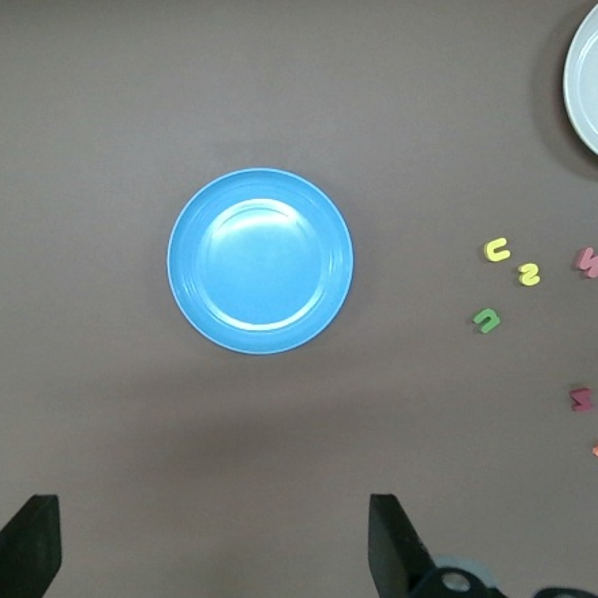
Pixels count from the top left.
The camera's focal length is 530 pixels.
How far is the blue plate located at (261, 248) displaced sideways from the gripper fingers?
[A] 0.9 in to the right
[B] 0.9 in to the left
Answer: [A]
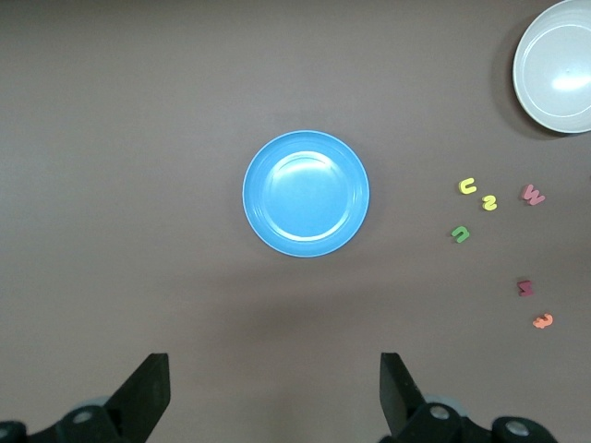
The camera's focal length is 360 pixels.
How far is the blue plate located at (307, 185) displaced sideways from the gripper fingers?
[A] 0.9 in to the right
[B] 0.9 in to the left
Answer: [A]
